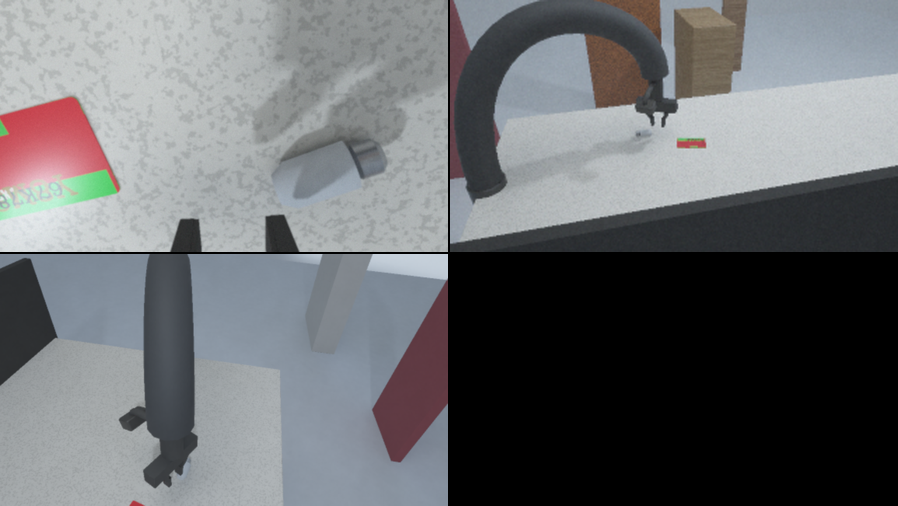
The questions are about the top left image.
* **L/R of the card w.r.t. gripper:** left
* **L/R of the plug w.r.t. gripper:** right
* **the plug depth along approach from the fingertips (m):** 0.018
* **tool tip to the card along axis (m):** 0.039
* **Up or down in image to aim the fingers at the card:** up
